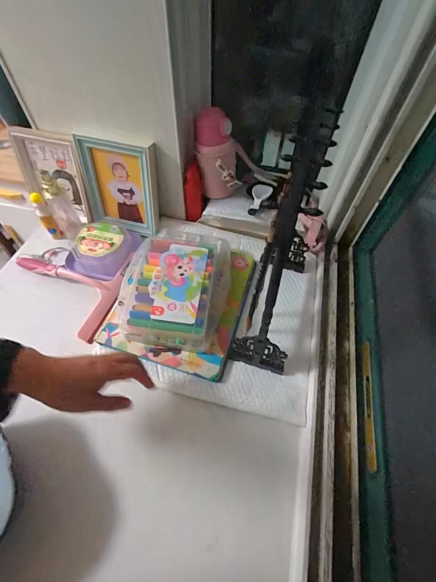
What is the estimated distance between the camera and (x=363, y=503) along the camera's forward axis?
36.1cm

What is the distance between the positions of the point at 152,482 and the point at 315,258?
52.9 cm

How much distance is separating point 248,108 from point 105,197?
36.6 cm

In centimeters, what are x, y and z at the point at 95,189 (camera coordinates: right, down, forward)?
(-28.2, -23.4, 63.3)

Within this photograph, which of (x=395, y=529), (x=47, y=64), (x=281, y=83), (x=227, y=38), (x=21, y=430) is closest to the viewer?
(x=395, y=529)

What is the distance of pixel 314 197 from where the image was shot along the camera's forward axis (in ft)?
2.174

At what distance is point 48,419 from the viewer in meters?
0.439

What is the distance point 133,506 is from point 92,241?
480 mm

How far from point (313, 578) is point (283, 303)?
0.401 m

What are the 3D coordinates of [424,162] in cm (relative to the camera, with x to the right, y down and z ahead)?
(32.9, -20.5, 43.8)

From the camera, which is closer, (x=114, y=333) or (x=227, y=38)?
(x=227, y=38)

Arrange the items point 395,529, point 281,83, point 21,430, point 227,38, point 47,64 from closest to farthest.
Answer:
1. point 395,529
2. point 227,38
3. point 21,430
4. point 281,83
5. point 47,64

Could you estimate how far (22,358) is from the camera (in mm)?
317

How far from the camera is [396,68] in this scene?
401 mm

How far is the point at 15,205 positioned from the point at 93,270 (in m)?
1.056

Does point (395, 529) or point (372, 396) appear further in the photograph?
point (372, 396)

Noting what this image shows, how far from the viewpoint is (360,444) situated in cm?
40.7

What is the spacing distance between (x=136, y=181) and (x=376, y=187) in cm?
47.9

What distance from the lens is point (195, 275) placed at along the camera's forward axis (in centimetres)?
50.8

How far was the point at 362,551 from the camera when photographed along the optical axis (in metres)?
0.331

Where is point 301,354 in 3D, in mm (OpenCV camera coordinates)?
(154, 118, 508)

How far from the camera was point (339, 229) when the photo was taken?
611 millimetres

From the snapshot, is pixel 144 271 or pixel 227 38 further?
pixel 144 271
